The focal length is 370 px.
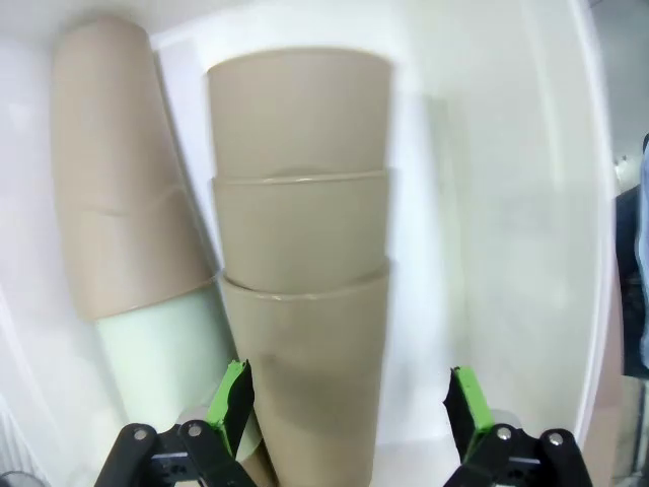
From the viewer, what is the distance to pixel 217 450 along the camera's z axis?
0.269 feet

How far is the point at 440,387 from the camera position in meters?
0.32

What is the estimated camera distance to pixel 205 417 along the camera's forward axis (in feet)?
0.32

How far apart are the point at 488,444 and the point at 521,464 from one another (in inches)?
0.48

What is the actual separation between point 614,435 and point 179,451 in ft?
1.62

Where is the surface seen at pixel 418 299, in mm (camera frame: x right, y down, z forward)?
(84, 41, 321)

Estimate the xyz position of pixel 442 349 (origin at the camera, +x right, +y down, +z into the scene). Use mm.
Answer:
(109, 89, 319)

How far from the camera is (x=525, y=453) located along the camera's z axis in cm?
7.9

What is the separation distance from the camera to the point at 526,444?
0.08 m

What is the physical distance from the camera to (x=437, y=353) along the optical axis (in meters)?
0.32

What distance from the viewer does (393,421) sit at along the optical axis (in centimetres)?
31.2

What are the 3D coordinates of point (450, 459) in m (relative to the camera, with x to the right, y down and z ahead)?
(0.124, 0.203, 0.307)

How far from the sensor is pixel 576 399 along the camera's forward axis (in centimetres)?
31.4

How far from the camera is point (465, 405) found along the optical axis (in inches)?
4.03
